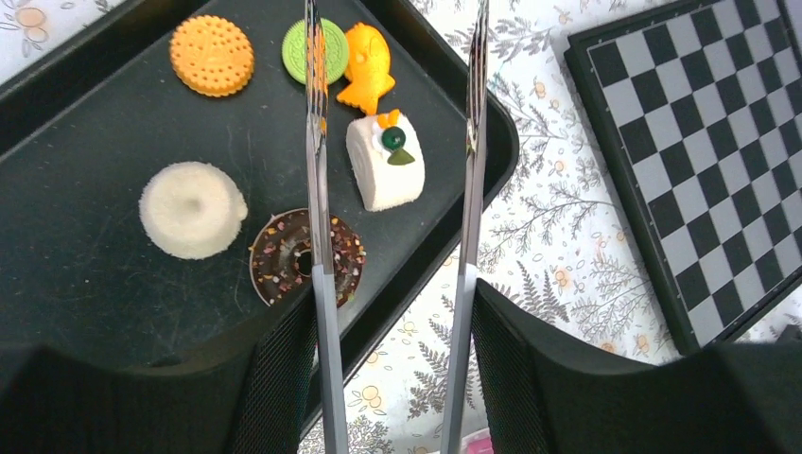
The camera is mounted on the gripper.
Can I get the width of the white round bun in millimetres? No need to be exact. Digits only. 54
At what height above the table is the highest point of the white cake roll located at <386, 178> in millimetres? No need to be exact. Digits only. 57
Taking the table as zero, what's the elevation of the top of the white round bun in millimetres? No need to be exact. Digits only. 30
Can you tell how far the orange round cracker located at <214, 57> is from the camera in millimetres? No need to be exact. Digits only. 247
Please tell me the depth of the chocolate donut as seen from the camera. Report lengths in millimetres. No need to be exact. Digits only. 236
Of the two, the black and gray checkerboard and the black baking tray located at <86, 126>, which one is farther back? black and gray checkerboard
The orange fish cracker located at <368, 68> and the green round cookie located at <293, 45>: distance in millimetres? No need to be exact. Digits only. 51
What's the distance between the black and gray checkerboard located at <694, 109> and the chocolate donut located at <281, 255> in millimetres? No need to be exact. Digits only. 403
